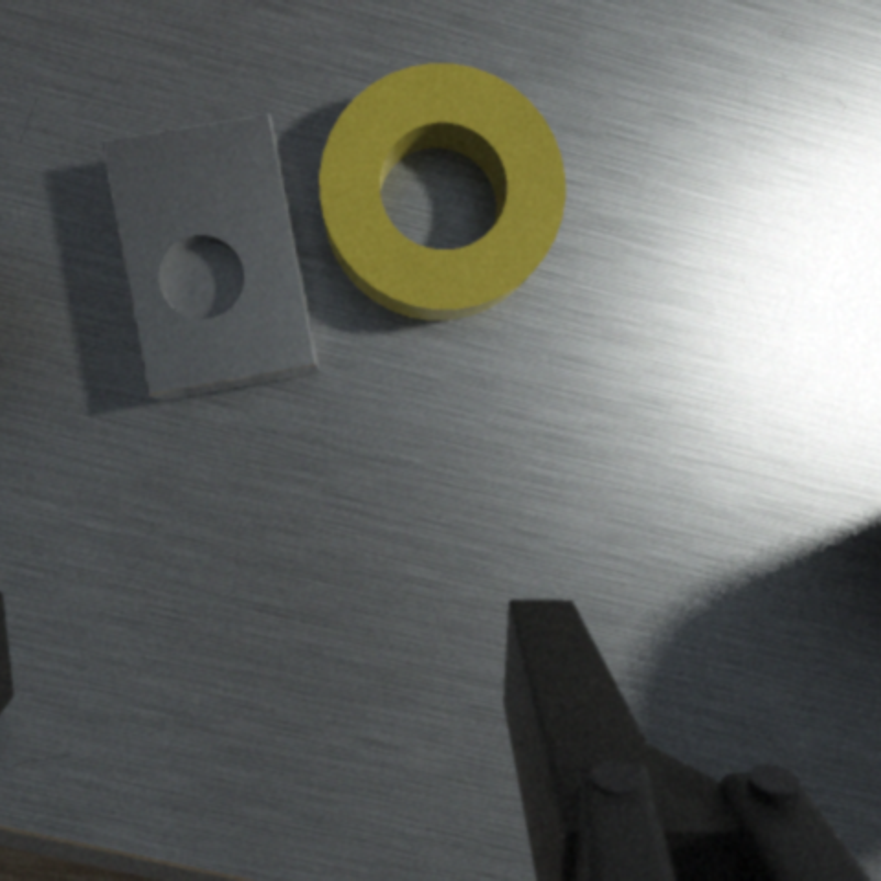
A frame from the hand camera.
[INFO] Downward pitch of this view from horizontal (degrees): 85
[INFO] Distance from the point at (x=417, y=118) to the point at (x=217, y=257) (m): 0.06
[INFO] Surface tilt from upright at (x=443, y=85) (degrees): 90
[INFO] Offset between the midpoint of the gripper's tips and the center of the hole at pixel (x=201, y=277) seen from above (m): 0.08
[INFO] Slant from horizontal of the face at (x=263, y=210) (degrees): 0
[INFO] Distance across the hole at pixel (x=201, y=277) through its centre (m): 0.02
